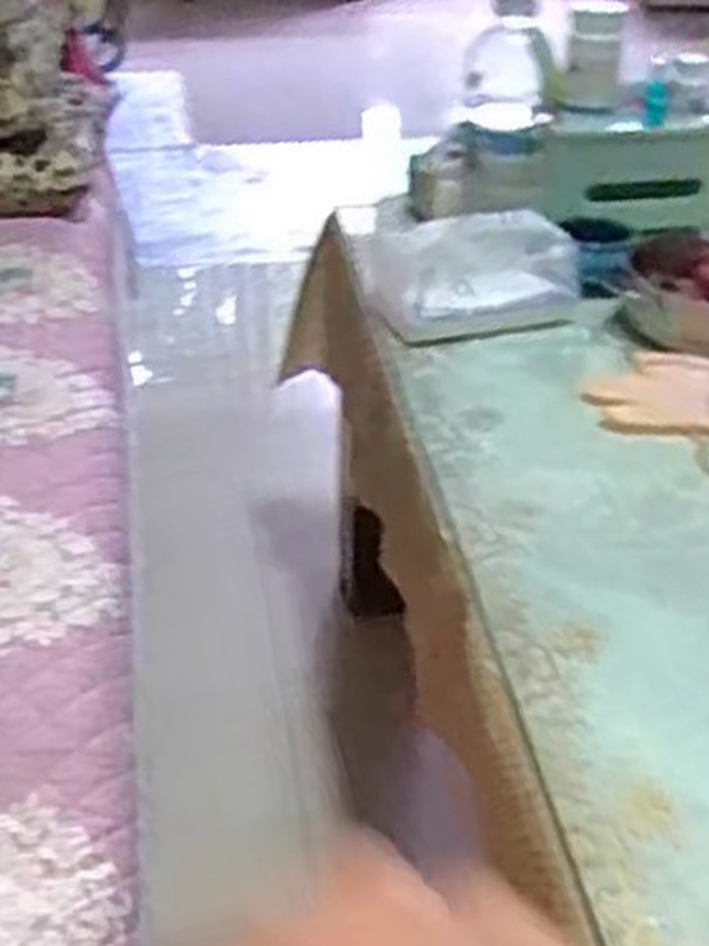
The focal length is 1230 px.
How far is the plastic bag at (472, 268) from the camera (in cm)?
105.5
